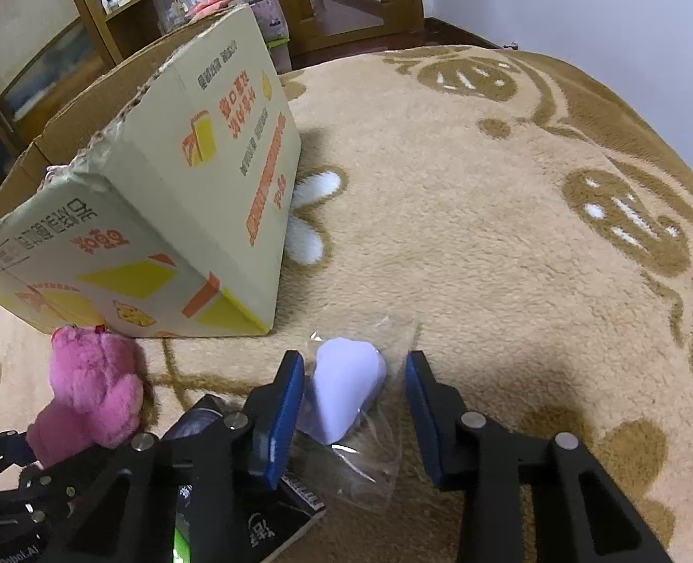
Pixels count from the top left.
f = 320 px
> Which is farther out, the bear near (95,385) or the spot at (207,46)?
the bear near (95,385)
> Any idea how far the bear near (95,385) is from the spot at (195,293)? In cm, please. A rough figure will do. Spell it out.
eight centimetres
> Of the two, the spot at (486,80) and the spot at (195,293), which is closest to the camera?
the spot at (195,293)
> How do the spot at (504,150) and the spot at (389,407) compare, which is closer to the camera?
the spot at (389,407)
> So how far away from us is the spot at (483,72) in this picture? In cm, please. A rough figure will do. Spell it out.
twenty-three centimetres
> Depth reading at the spot at (310,280)? In cm, please. A rough figure will do. Spell it out.
fifteen centimetres
